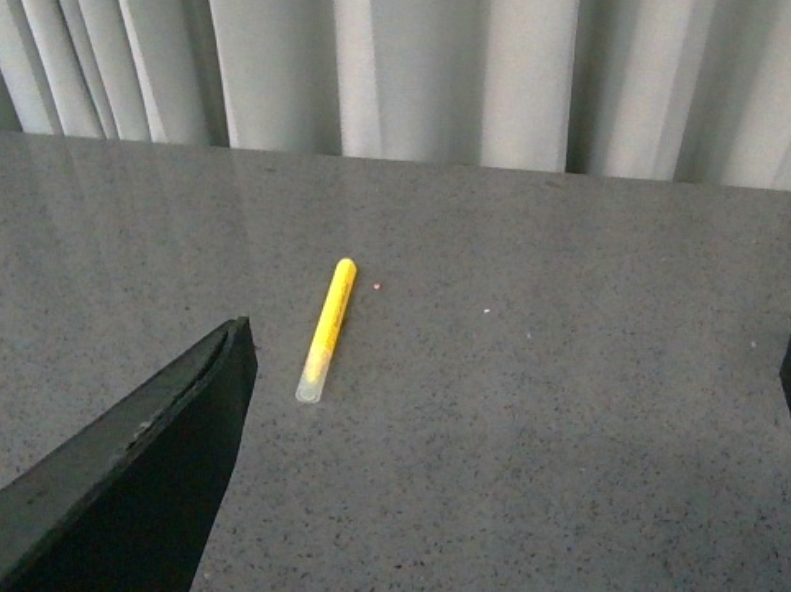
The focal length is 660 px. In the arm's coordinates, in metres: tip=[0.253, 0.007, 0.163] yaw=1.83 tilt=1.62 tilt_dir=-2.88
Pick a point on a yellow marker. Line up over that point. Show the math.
Yellow marker: pixel (309, 394)
Going straight down, the gripper lands: below the picture
Offset right in the picture ≈ -0.092 m
Offset up in the picture ≈ 0.229 m
Picture right, in the arm's axes = (cos(yaw), sin(yaw)) = (cos(1.83), sin(1.83)) = (-0.256, 0.967)
Picture up, in the arm's axes = (-sin(yaw), cos(yaw)) = (-0.967, -0.256)
Move = offset right · picture right + offset up · picture up = -0.092 · (-0.256, 0.967) + 0.229 · (-0.967, -0.256) = (-0.198, -0.148) m
Goal = tip + move = (0.253, 0.007) + (-0.198, -0.148) = (0.055, -0.141) m
Distance to move = √((-0.198)² + (-0.148)²) = 0.247 m
Lined up already (within 0.02 m)? 0.247 ≥ 0.02, so no
